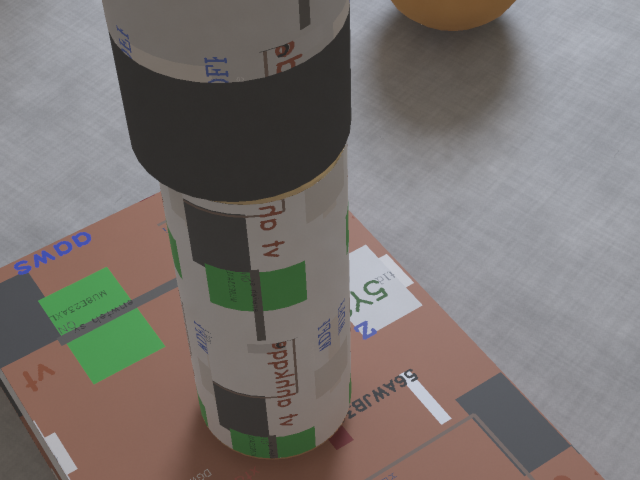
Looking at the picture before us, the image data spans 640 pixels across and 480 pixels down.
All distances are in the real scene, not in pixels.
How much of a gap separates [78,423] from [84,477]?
22 millimetres

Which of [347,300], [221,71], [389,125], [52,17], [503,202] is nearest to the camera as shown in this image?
[221,71]

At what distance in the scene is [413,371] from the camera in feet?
1.442

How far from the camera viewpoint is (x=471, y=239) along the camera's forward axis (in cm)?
52.4

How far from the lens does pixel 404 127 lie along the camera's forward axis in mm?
571

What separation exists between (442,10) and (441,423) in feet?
0.762

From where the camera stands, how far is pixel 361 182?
54.8cm

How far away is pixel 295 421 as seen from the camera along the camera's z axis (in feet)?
1.304

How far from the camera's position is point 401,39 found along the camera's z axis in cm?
61.3

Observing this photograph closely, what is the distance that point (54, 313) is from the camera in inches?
18.18

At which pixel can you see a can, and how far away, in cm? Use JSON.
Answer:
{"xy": [268, 312], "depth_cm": 35.3}

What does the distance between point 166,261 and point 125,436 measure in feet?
0.261

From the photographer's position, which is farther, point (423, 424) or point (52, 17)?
point (52, 17)

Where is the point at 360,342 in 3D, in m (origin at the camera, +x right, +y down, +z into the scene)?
(0.015, 0.037, 0.449)

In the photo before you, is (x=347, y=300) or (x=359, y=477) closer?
(x=347, y=300)

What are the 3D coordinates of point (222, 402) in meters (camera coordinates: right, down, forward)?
(-0.031, 0.052, 0.395)

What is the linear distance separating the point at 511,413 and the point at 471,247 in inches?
4.34

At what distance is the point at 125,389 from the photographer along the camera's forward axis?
1.437 feet
